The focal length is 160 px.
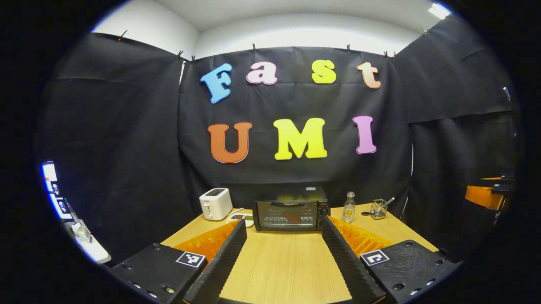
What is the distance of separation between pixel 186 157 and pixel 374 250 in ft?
3.737

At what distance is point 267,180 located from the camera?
0.984m

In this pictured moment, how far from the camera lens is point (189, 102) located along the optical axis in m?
1.023

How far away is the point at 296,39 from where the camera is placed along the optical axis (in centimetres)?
99.9

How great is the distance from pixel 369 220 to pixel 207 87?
140.9cm

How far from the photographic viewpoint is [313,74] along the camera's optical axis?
0.970m

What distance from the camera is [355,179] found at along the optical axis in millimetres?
924

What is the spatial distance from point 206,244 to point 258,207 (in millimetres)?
576

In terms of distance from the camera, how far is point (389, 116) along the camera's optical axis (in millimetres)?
890

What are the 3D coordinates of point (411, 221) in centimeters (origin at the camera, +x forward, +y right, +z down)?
(72.1, 102.4, 59.3)

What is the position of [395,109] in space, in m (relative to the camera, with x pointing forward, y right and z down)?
(0.874, 0.904, -0.360)

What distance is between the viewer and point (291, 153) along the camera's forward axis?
0.983 meters

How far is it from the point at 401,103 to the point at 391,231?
103.0 cm

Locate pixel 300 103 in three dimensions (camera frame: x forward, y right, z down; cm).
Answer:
(99.1, 19.4, -36.1)

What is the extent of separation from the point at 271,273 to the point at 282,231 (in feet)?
0.937

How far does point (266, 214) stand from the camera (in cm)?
64.0

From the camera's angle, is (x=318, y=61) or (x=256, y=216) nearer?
(x=256, y=216)

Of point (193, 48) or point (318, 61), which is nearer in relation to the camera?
point (318, 61)

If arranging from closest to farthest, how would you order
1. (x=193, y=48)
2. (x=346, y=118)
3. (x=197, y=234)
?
(x=197, y=234) < (x=346, y=118) < (x=193, y=48)

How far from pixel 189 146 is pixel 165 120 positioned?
0.882 ft

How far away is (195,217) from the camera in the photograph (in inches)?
39.85

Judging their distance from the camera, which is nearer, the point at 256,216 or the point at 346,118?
the point at 256,216

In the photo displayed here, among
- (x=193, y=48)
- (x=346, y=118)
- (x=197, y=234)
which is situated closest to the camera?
(x=197, y=234)
